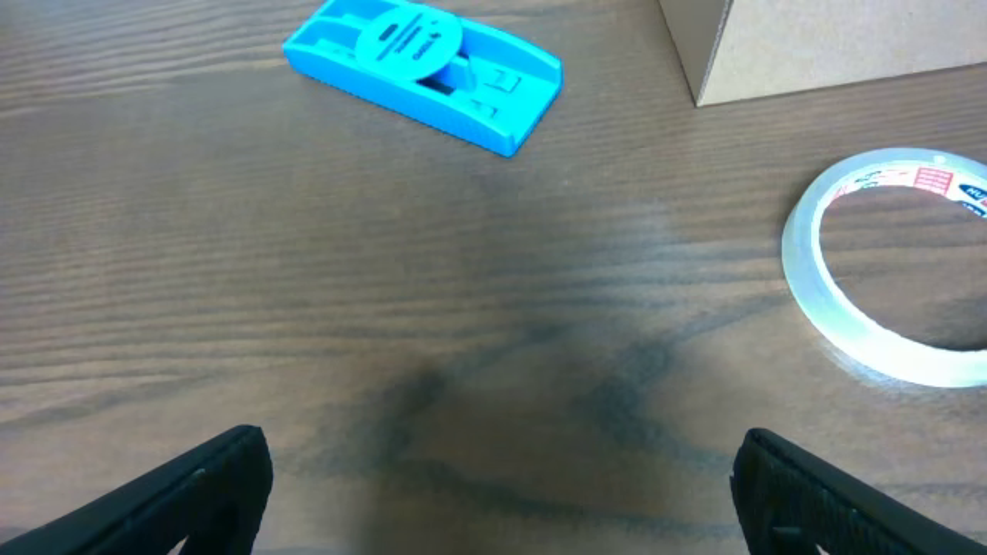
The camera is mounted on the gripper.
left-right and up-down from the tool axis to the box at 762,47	right 4.4 in and up 2.7 in
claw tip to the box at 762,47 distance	8.2 in
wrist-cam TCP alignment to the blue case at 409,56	left 1.6 in and up 2.5 in
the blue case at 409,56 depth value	9.3 in
